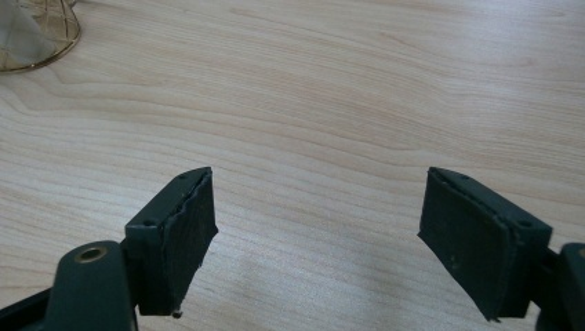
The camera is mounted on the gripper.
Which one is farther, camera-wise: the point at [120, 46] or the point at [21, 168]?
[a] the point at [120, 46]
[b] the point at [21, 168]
[a] the point at [120, 46]
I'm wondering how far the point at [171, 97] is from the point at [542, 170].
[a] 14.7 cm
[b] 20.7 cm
[b] 20.7 cm
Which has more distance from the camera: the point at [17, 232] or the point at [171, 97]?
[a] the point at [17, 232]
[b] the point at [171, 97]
[b] the point at [171, 97]
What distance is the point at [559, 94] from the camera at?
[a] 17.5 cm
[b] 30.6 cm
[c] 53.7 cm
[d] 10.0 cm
[a] 17.5 cm
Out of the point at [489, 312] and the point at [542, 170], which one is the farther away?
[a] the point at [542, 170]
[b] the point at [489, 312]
[a] the point at [542, 170]
